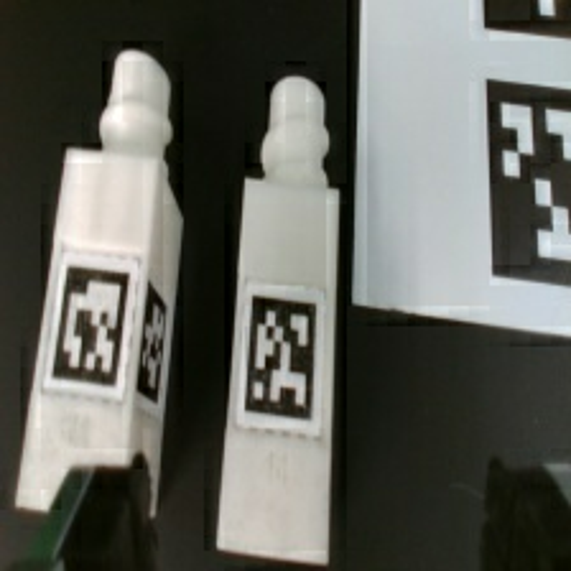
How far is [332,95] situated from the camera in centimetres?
16.8

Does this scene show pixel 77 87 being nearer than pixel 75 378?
No

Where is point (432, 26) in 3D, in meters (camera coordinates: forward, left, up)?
(0.173, -0.061, 0.061)

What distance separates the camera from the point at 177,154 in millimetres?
166

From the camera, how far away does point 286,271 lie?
0.123m

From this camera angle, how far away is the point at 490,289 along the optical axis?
15.2 centimetres

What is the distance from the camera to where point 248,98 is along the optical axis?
0.556ft

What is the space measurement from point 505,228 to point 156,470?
14.0 cm

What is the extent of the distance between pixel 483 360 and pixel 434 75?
0.226ft

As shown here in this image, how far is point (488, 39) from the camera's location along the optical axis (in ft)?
0.561

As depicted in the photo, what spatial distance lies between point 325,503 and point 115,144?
9.7 centimetres

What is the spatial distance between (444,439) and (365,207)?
56 millimetres

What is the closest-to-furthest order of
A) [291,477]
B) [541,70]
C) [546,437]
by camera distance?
[291,477] → [546,437] → [541,70]

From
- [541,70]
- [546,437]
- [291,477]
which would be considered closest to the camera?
[291,477]

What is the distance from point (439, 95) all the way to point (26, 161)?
0.171 meters

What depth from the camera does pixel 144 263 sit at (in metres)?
0.127

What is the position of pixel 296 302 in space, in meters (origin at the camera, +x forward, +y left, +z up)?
(0.121, -0.002, -0.004)

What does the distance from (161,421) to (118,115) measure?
0.205ft

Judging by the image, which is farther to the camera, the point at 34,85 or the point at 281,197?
the point at 34,85

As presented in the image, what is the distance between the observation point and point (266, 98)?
0.169 meters

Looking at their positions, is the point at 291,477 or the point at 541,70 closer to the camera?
the point at 291,477

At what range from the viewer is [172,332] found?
0.153 metres

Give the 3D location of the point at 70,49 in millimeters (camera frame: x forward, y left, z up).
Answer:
(176, 96, 57)
